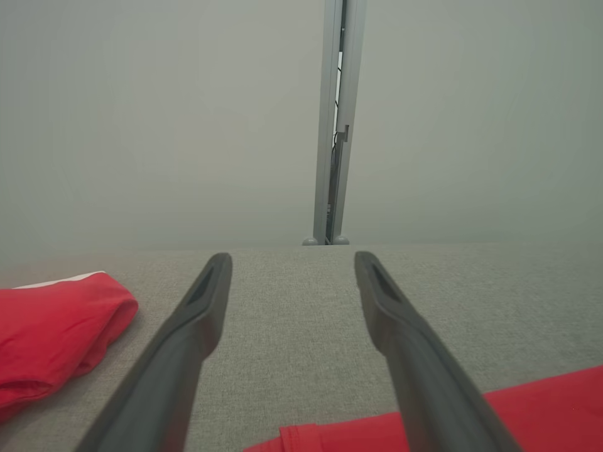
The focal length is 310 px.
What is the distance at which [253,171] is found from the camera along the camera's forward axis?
0.664 m

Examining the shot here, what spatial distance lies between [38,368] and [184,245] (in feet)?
1.798

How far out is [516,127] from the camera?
2.193 ft

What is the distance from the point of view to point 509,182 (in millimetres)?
722

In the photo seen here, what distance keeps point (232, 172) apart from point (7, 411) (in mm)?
535

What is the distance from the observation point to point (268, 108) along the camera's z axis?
0.616 m

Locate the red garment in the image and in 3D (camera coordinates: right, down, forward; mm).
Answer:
(9, 338), at (-195, 75, 193)

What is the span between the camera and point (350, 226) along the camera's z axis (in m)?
0.750

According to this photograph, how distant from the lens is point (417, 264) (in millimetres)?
392

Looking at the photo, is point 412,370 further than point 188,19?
No

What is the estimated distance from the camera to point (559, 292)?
0.335 meters

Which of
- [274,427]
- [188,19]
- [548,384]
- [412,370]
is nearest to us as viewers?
[412,370]

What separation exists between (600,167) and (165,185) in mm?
1002

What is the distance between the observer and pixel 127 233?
2.299ft

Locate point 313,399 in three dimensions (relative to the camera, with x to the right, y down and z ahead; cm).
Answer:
(0.8, 12.2, 21.0)

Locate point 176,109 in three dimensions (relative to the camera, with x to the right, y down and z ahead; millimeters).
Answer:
(-244, -227, 603)

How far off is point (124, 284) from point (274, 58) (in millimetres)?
471

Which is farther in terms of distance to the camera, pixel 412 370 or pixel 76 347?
pixel 76 347
